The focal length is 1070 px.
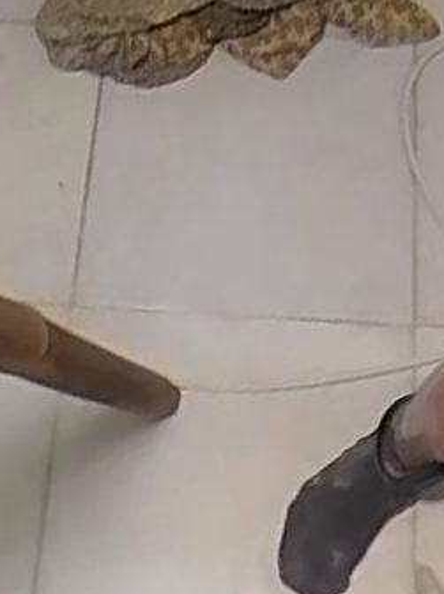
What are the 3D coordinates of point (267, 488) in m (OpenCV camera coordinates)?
(0.051, 0.211, 1.178)

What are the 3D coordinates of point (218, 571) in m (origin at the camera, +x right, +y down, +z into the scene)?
(-0.004, 0.296, 1.148)

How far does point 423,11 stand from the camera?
1422mm

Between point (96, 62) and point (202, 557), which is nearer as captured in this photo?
point (202, 557)

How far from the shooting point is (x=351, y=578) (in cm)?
113.7

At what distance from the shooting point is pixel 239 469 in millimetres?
1186

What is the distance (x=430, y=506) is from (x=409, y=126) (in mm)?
492

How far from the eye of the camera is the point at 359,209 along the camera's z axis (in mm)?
1337

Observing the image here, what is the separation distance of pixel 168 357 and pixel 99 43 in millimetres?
430

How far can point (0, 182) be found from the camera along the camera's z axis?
1.34 metres

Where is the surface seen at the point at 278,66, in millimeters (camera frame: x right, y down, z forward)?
(73, -297, 1383)

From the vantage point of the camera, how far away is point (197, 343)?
1239mm

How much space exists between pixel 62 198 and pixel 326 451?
469 millimetres

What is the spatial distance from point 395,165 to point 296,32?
215mm

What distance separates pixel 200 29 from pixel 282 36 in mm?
105

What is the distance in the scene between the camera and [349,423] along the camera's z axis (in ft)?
3.94

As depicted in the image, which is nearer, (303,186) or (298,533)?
(298,533)

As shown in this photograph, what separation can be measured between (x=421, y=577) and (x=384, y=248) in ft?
1.30

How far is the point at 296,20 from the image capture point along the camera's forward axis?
1.38 m

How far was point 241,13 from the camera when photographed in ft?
4.52

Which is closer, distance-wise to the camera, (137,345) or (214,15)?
(137,345)
